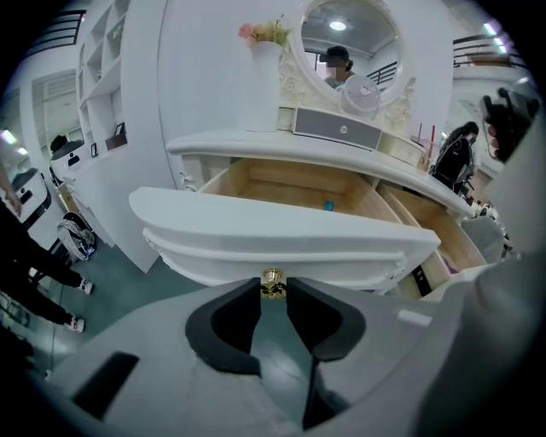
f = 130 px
distance to the spot at (310, 152) minus distance to the spot at (334, 303) (cm): 13.3
viewer distance to the spot at (314, 137) (cm): 29.3
sensor-to-spot at (165, 155) distance (cm): 69.1
depth order the spot at (210, 101) vs the spot at (211, 166) - farther: spot at (210, 101)
true distance the spot at (310, 152) to the spot at (314, 137) (cm): 14.3
Euclidean the spot at (165, 155)–the spot at (210, 101) (cm): 50.3
